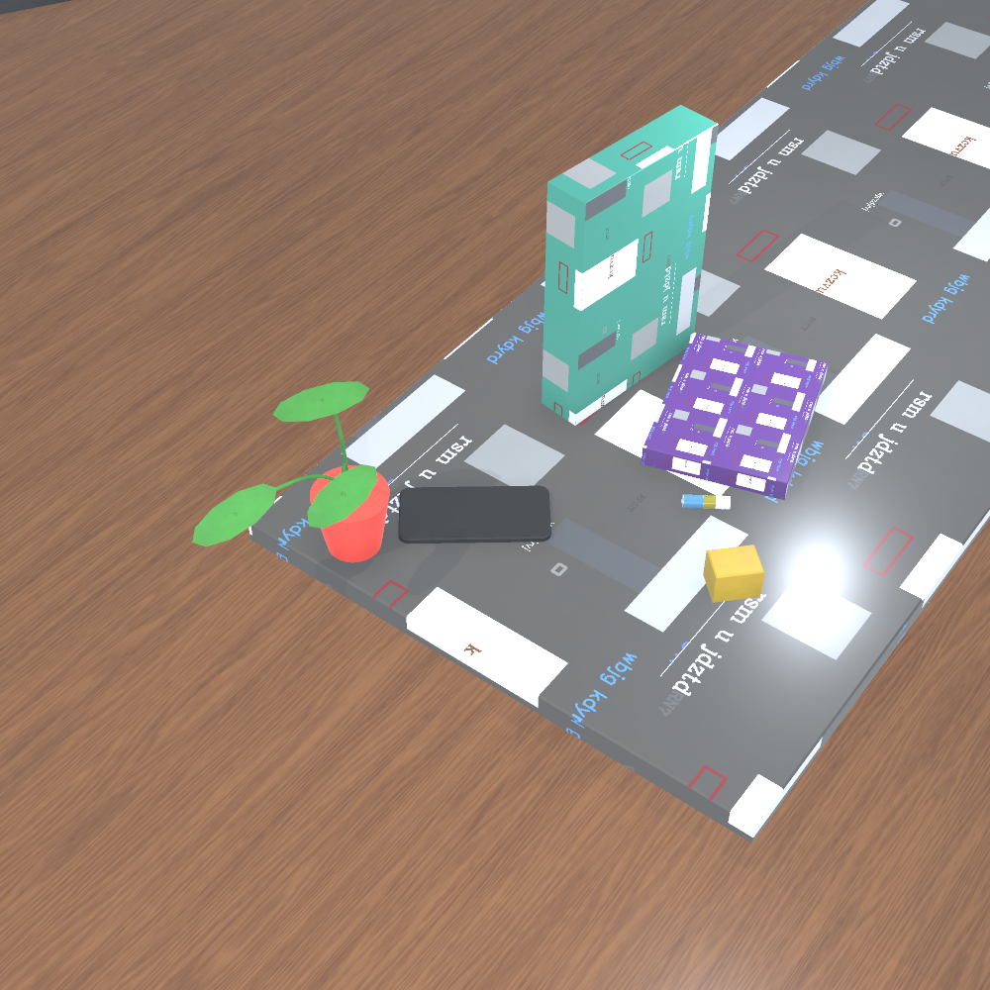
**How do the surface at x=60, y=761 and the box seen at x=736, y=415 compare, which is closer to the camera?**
the box seen at x=736, y=415

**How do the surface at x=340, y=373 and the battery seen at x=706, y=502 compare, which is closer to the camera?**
the battery seen at x=706, y=502

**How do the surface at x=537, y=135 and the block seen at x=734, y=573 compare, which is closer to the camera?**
the block seen at x=734, y=573

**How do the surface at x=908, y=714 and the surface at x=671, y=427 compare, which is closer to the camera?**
the surface at x=671, y=427

